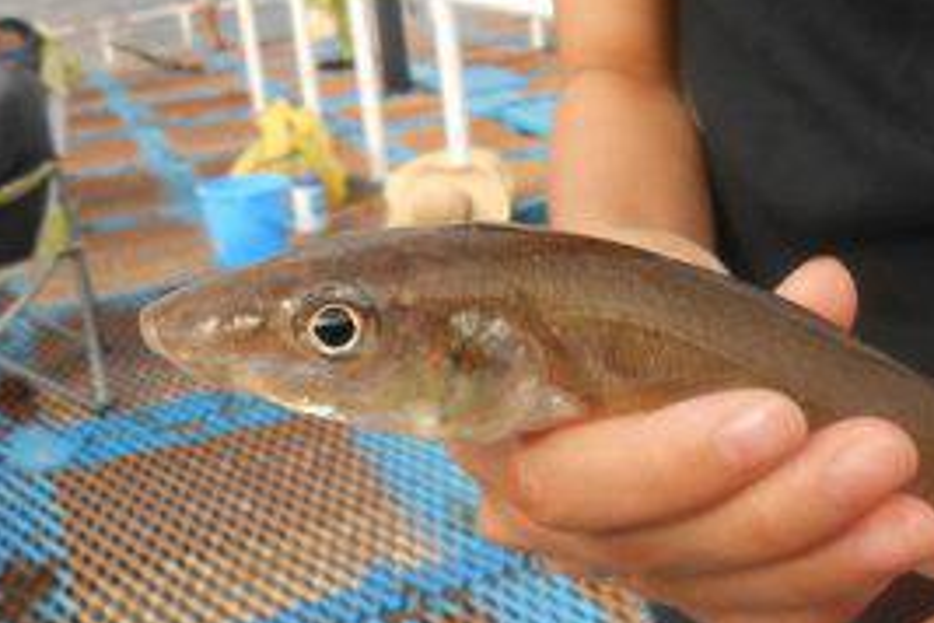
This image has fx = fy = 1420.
For the blue bucket, the width is 0.25 metres.
The z-distance from the camera to the blue bucket is 3.91 metres.
